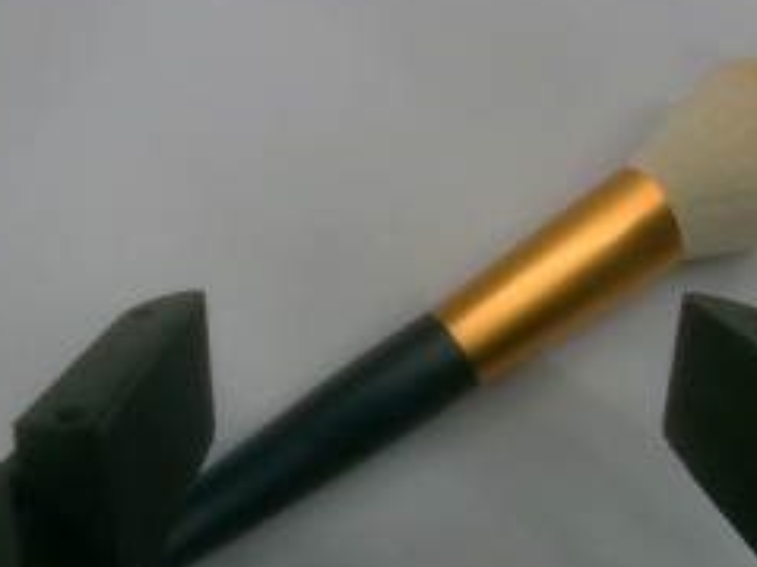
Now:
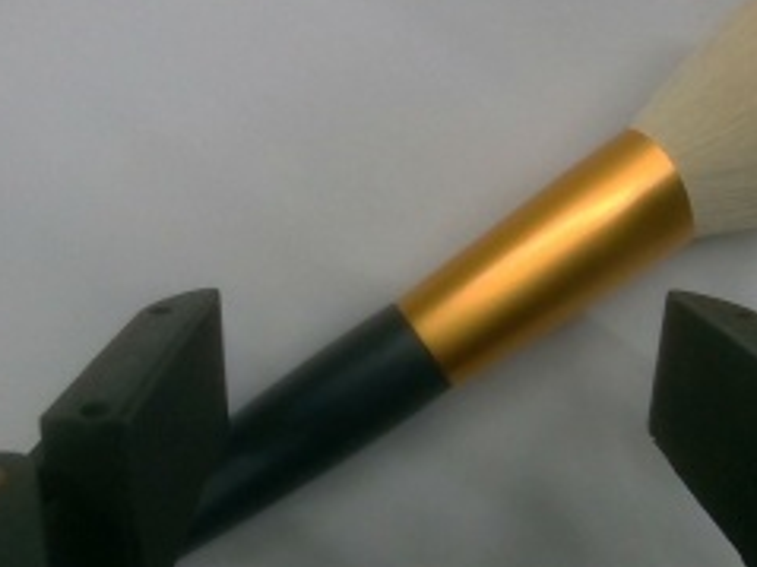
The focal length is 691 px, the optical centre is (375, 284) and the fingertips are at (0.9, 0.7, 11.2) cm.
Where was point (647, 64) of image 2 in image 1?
[639, 119]
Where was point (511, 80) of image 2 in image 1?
[523, 130]
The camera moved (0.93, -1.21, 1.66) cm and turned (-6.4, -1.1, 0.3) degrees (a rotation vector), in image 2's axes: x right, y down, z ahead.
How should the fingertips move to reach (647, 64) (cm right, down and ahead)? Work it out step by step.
Same point in image 1: (639, 119)
Lens distortion: small
Without the rotation = (639, 119) rotated by (6.4, 1.1, -0.3) degrees = (663, 32)
Parallax in y = 32 - 64 = -32 px
Pixels from centre = 32 - 284 = -252 px
Depth = (focal length * move down - pixels from centre * move ahead) / parallax = (691 * (-1.21) - (-252) * 1.66) / (-32) = (-836.11 - (-418.32)) / (-32) = -417.79 / (-32) = 13.1 cm
Right of the camera = (x - centre x) * depth / focal length = (647 - 375) * 13.1 / 691 = 5.2 cm
Down from the camera = (y - centre y) * depth / focal length = (64 - 284) * 13.1 / 691 = -4.2 cm
Offset = (right, down, depth) - fingertips = (5.2, -4.2, 13.1) - (0.9, 0.7, 11.2) = (4.3, -4.9, 1.9) cm
Is that point where the fingertips would close? no
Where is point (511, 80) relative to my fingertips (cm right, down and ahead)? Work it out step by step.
Same point in image 1: (523, 130)
Lens distortion: small
Without the rotation = (523, 130) rotated by (6.4, 1.1, -0.3) degrees = (541, 45)
Parallax in y = 45 - 80 = -35 px
Pixels from centre = 45 - 284 = -239 px
Depth = (focal length * move down - pixels from centre * move ahead) / parallax = (691 * (-1.21) - (-239) * 1.66) / (-35) = (-836.11 - (-396.74)) / (-35) = -439.37 / (-35) = 12.6 cm
Right of the camera = (x - centre x) * depth / focal length = (511 - 375) * 12.6 / 691 = 2.5 cm
Down from the camera = (y - centre y) * depth / focal length = (80 - 284) * 12.6 / 691 = -3.7 cm
Offset = (right, down, depth) - fingertips = (2.5, -3.7, 12.6) - (0.9, 0.7, 11.2) = (1.6, -4.4, 1.4) cm
Is that point where the fingertips would close? no
